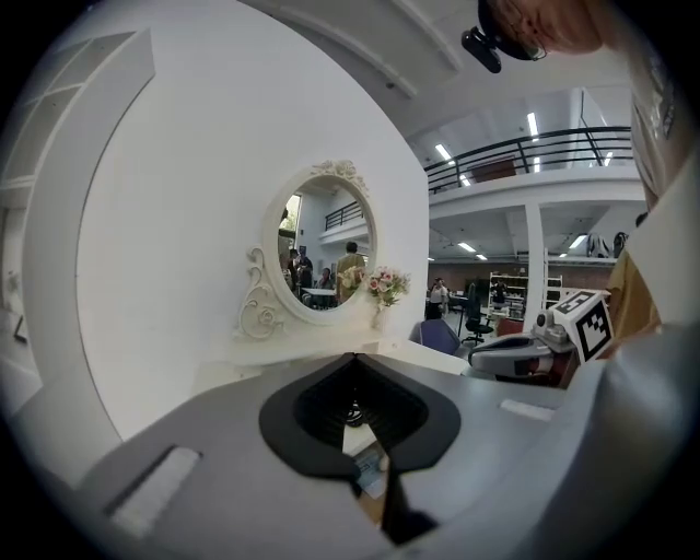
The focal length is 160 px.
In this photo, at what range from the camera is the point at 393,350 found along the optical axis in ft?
2.357

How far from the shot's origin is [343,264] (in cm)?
73.9

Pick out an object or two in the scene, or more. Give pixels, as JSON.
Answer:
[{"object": "drawer", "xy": [371, 471]}]

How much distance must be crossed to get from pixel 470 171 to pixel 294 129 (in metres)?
3.498

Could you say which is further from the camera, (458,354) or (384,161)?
(458,354)

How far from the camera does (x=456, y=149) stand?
12.260ft

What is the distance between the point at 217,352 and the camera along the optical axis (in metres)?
0.426

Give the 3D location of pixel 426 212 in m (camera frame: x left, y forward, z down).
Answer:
(-0.582, 1.196, -0.518)

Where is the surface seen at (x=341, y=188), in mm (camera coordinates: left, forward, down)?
(48, 688, -402)

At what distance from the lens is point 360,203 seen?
748 mm

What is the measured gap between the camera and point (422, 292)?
1.188m

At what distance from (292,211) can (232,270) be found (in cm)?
29.0

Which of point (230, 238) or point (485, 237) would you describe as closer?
point (230, 238)

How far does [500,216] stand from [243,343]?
400.1 centimetres

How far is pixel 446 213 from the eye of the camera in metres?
2.829

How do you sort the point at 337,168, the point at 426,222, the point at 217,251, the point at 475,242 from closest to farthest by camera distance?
the point at 217,251 < the point at 337,168 < the point at 426,222 < the point at 475,242

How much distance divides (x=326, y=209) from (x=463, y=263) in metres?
6.441

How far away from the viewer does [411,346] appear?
80.7 centimetres
